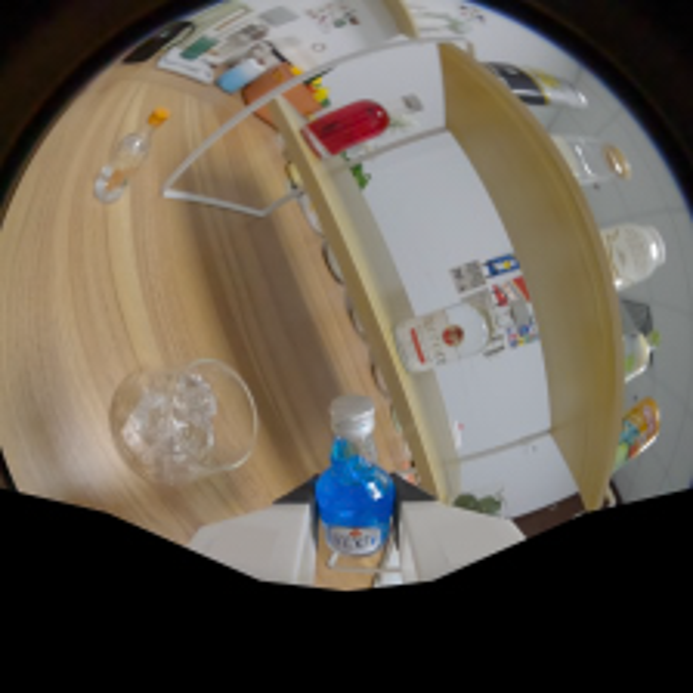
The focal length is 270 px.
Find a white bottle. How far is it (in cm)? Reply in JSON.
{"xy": [459, 329], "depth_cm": 16.3}
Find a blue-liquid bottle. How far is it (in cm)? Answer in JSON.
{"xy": [354, 496], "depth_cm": 9.5}
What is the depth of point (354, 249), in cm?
16.6
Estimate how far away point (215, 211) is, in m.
0.280
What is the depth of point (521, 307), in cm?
15.8
